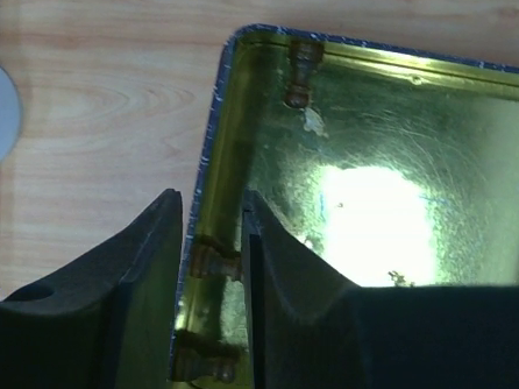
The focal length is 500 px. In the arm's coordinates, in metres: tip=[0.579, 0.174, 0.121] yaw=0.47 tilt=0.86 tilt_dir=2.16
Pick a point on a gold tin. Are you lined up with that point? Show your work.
Gold tin: pixel (455, 170)
Where the gripper would land if it went straight down: (242, 177)
Error right in the image ≈ 0.097 m
Error up in the image ≈ 0.005 m
Image right, in the arm's axes = (cos(yaw), sin(yaw)) = (cos(0.47), sin(0.47)) = (0.892, 0.453)
Image up, in the arm's axes = (-sin(yaw), cos(yaw)) = (-0.453, 0.892)
Move = error right × image right + error up × image up = 0.097 × (0.892, 0.453) + 0.005 × (-0.453, 0.892) = (0.084, 0.048) m
New position = tip + move = (0.579, 0.174) + (0.084, 0.048) = (0.663, 0.222) m
Length of the move = √(0.084² + 0.048²) = 0.097 m
Lined up (within 0.02 m)? 0.097 ≥ 0.02, so no
